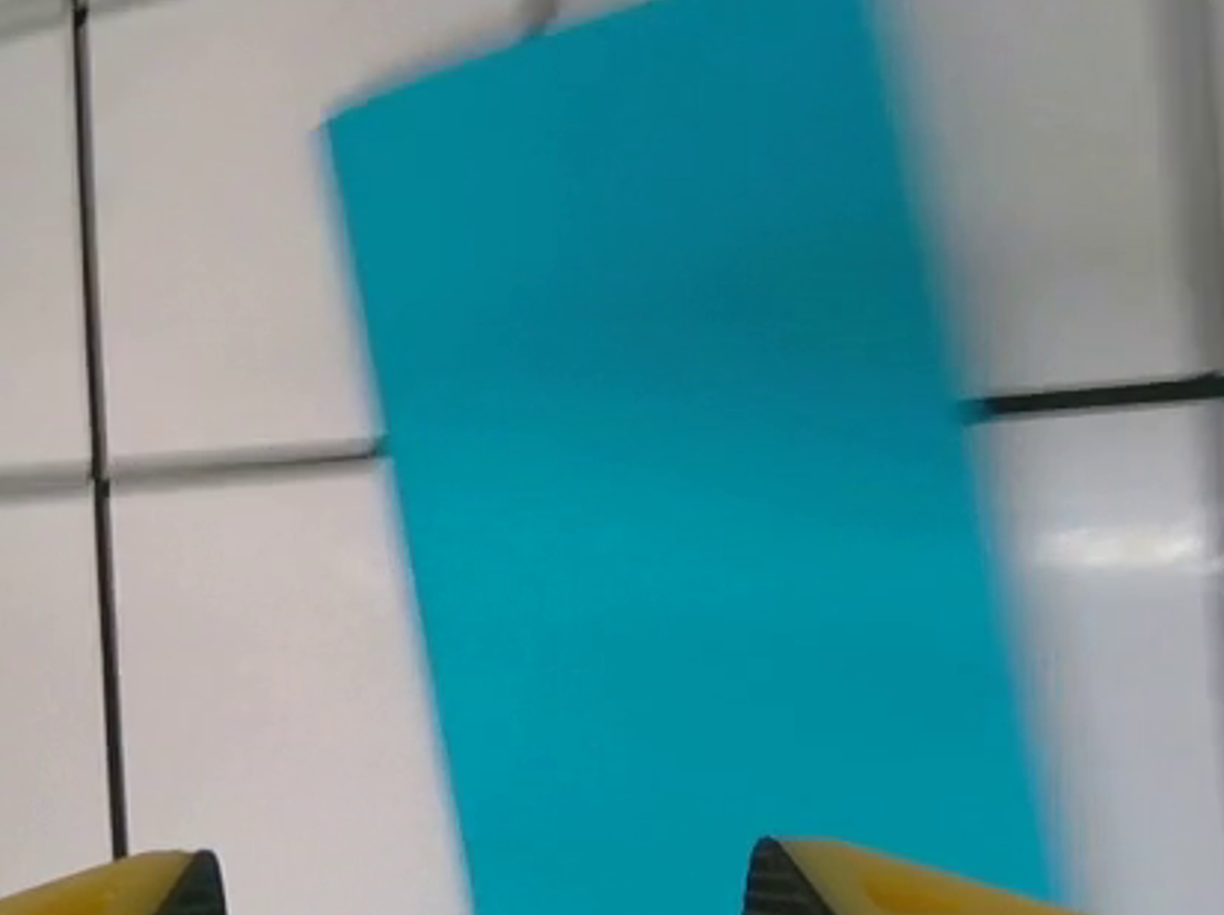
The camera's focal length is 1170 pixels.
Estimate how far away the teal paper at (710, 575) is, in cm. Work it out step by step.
Actual size ≈ 9.7 cm
Edge pixels: (422, 630), (984, 524)
Apparent size = √((984 - 422)² + (630 - 524)²) = 572 px
Distance from the camera = focal length × actual size / apparent size = 1170 × 9.7 / 572 = 19.8 cm
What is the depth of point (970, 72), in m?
0.185
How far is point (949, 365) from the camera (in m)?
0.184
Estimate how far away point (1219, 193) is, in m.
0.173
